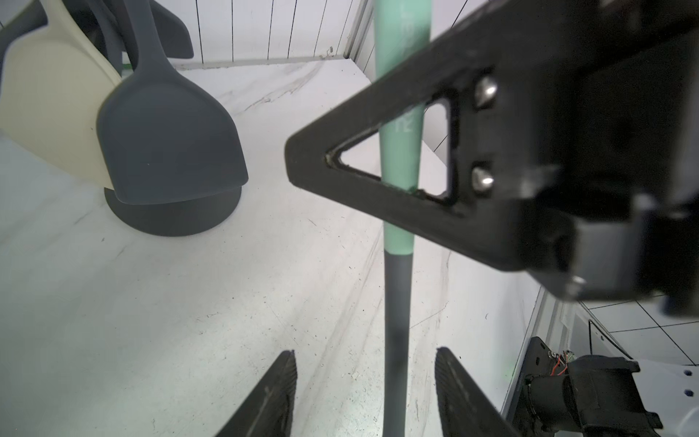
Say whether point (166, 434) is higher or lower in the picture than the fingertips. lower
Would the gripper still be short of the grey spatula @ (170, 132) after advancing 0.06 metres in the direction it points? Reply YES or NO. YES
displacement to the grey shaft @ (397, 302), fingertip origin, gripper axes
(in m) right by 0.014 metres, up by 0.018 metres, forward by 0.010 metres
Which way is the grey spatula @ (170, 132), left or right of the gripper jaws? left
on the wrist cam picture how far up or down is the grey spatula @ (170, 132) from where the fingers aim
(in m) up by 0.059 metres
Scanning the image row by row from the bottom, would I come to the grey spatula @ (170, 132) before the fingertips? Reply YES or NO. NO
